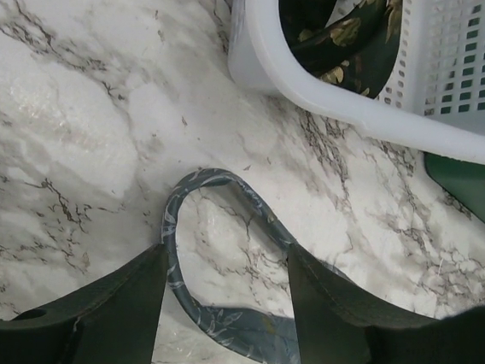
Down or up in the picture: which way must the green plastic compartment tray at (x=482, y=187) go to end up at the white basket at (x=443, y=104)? Up.
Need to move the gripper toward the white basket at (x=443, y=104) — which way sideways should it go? Right.
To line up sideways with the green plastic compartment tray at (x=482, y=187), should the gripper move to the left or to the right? Right.
